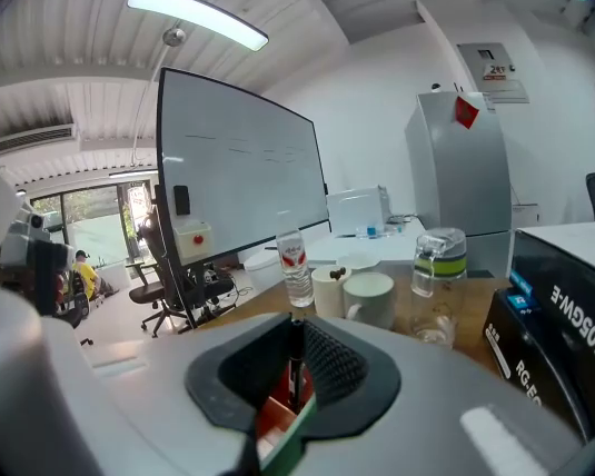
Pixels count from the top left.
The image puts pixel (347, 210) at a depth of 90.2 centimeters.
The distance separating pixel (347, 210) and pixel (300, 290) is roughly 64.3 centimeters.
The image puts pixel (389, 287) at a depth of 23.3 centimeters.
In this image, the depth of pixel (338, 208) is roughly 93.0 centimeters.
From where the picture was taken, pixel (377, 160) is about 143.7 centimeters away.
